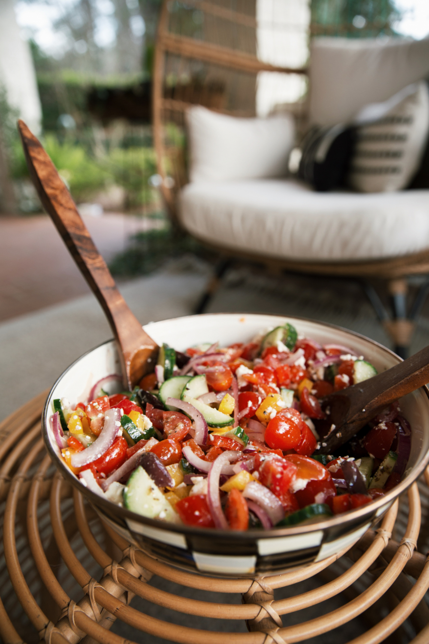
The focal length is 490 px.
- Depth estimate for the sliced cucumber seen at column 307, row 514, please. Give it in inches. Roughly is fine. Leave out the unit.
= 14
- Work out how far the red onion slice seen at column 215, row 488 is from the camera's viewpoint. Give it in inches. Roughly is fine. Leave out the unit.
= 15
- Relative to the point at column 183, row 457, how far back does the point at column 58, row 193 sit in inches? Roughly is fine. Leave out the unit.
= 3
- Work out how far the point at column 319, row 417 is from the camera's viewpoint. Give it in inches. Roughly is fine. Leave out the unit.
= 20
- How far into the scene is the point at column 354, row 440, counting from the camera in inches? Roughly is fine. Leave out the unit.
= 19
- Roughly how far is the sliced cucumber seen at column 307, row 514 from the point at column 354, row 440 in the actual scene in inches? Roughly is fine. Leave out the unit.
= 6
